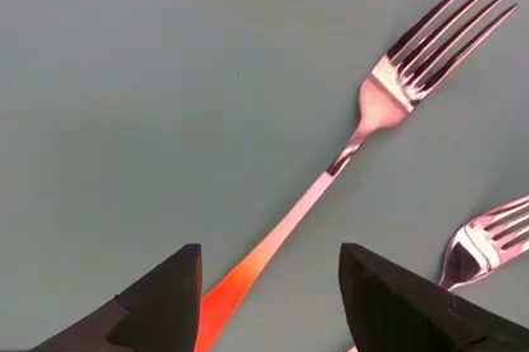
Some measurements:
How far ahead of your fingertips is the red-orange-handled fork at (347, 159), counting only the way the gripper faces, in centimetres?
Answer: Projected onto the approach axis, the distance from the fingertips to the red-orange-handled fork at (347, 159) comes to 6.1 centimeters.
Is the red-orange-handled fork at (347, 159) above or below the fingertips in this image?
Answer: The red-orange-handled fork at (347, 159) appears above the fingertips in the image.
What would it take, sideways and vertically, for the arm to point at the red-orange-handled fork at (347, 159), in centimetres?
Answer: The horizontal and vertical correction to target the red-orange-handled fork at (347, 159) is 3.1 centimeters to the right and 1.1 centimeters up.
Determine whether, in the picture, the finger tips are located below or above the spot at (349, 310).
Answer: In the picture, the finger tips are above the spot at (349, 310).
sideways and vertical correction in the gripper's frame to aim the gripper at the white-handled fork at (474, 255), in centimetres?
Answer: To center the white-handled fork at (474, 255) on the tool axis, the gripper moves 8.5 centimeters to the right and 2.7 centimeters down.
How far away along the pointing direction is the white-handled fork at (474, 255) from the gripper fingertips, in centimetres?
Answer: For the fingertips to be even with the white-handled fork at (474, 255), the arm must advance 5.4 centimeters.
